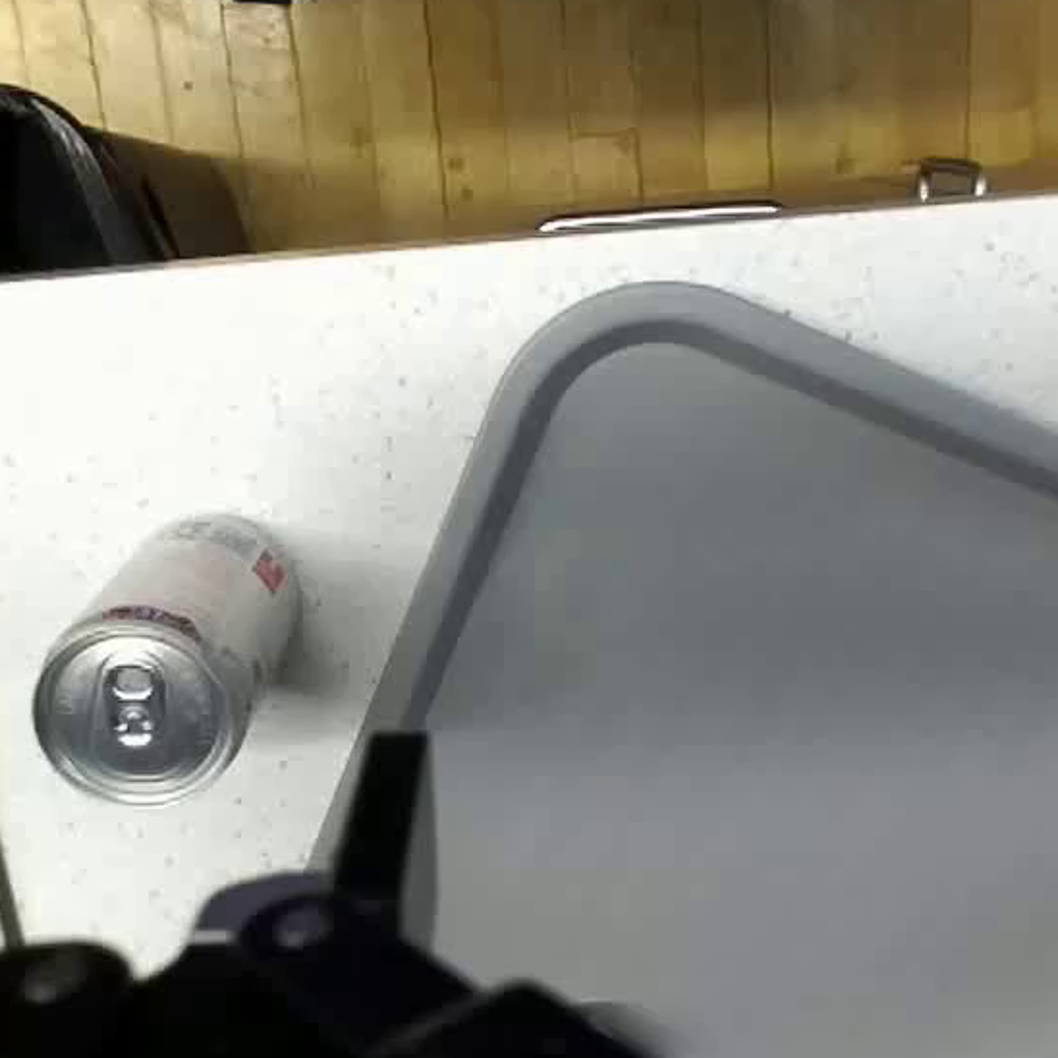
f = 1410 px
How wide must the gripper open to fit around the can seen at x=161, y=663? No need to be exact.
0.05 meters

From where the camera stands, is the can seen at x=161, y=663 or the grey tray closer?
The can

